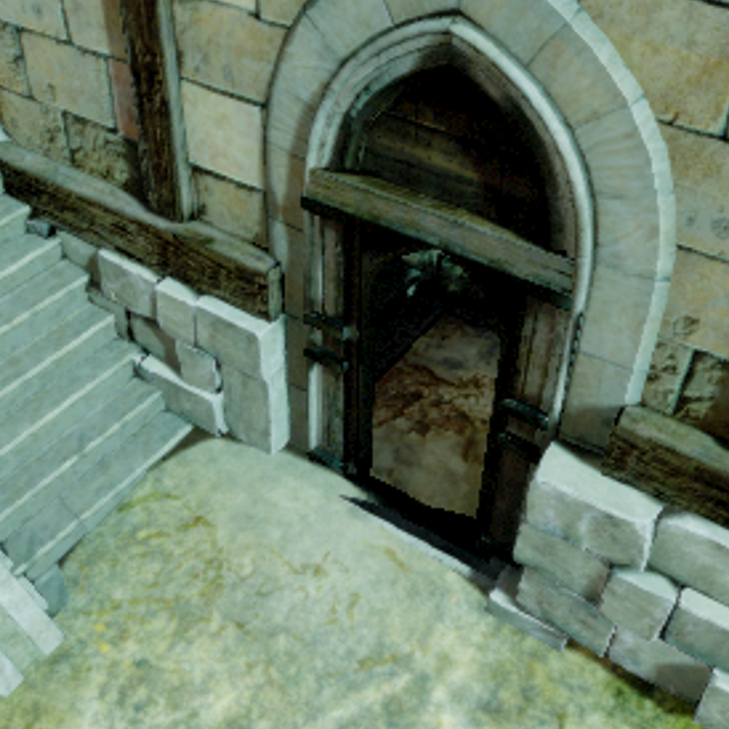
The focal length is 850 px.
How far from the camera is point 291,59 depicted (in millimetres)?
4724

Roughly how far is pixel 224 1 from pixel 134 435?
354 cm

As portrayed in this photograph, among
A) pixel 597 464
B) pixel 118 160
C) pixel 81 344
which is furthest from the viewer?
pixel 81 344

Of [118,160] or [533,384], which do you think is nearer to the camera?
[533,384]

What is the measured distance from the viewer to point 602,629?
5447 millimetres

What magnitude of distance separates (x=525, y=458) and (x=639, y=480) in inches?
30.3

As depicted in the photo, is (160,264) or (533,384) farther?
(160,264)

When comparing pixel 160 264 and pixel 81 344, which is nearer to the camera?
pixel 160 264

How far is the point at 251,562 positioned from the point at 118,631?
0.95m

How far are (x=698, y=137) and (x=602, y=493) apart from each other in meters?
2.12

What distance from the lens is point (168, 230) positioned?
6.03 metres

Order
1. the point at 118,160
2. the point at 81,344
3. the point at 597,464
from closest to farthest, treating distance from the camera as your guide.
the point at 597,464, the point at 118,160, the point at 81,344

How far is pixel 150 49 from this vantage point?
526 cm

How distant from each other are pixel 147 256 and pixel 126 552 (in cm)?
212

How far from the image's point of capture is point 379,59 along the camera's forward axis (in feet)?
14.3

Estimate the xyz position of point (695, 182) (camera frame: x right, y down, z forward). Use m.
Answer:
(1.57, -0.87, 3.87)

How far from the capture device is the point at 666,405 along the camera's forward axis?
15.6ft

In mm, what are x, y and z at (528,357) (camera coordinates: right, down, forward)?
(968, -67, 4991)

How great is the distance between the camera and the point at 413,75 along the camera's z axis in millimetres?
4346

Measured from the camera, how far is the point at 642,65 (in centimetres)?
368

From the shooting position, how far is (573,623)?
5.61 metres

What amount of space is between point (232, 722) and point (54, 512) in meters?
1.98

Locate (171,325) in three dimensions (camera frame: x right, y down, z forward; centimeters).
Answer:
(-142, -33, 642)
